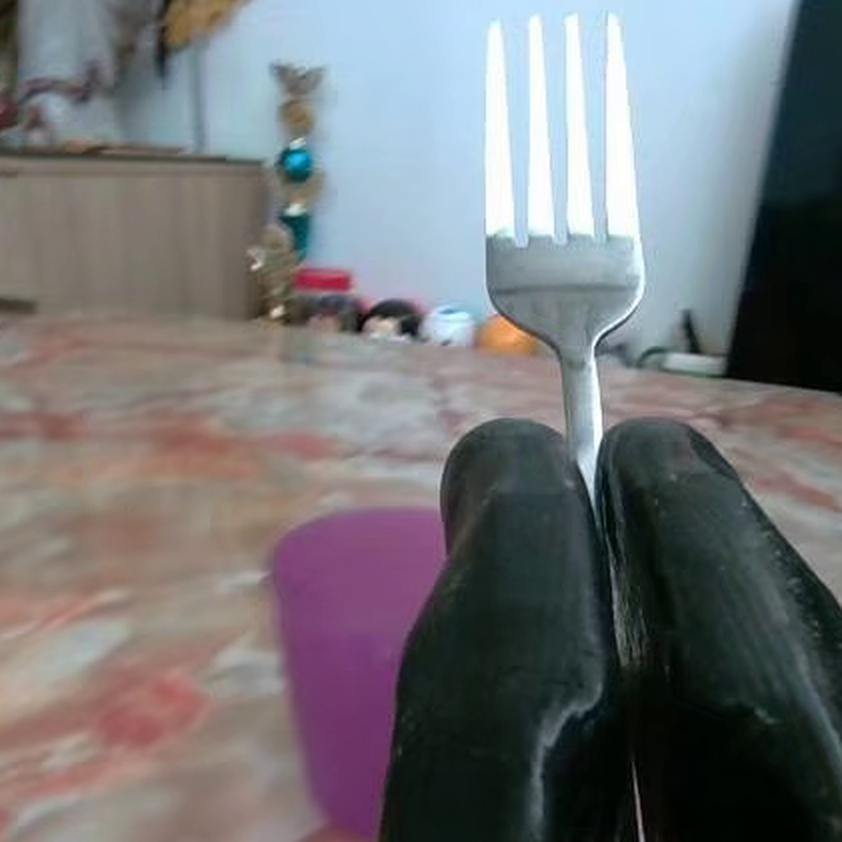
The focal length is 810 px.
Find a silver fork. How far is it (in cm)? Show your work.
Position in the image: (575, 289)
Endpoints: (486, 259), (640, 254)
Size in the image = sqrt((640 - 486)^2 + (259 - 254)^2) = 154 px
Real size ≈ 2.3 cm
Depth = focal length * real size / size in the image = 810 * 2.3 / 154 = 12.1 cm
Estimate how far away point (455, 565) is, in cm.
7.4
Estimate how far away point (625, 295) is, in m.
0.117
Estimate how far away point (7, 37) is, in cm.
127.7
